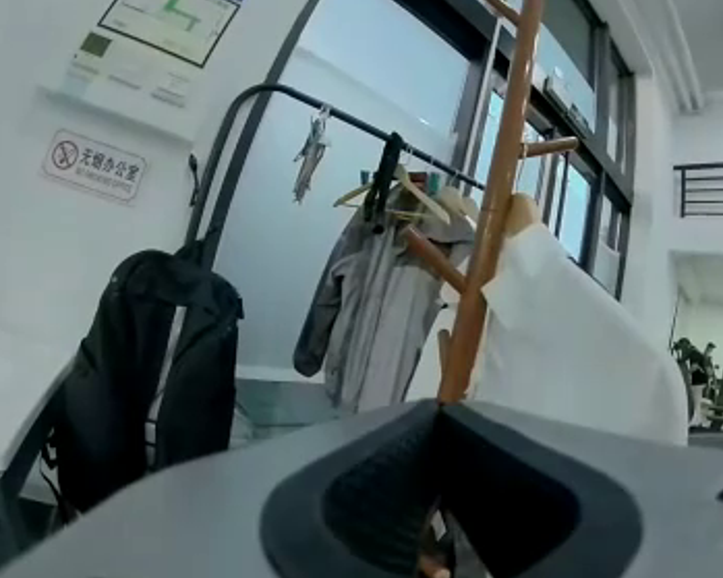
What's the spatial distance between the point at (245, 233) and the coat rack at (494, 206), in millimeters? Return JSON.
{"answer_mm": 910}
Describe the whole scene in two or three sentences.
The view is tilted and shows a bright indoor space with white walls and large dark-framed windows. A wooden coat stand and a dark metal clothes rail hold hangers and garments, including a grey jacket and something white, with a black jacket or bag-like item at the left. Dark gripper parts fill the bottom of the view, and a green plant is partly visible at the right edge.
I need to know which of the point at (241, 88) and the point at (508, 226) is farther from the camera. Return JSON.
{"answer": "point at (241, 88)"}
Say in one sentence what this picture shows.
It shows a tilted view of clothes hanging on a dark rail and a wooden stand near windows in a white-walled room, with a dark gripper in the foreground.
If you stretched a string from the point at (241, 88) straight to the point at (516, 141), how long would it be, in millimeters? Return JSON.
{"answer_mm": 691}
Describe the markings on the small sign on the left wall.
It has a red crossed-out circle symbol next to dark Chinese characters, with a line of smaller text below.
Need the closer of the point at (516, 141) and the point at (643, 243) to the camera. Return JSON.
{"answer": "point at (516, 141)"}
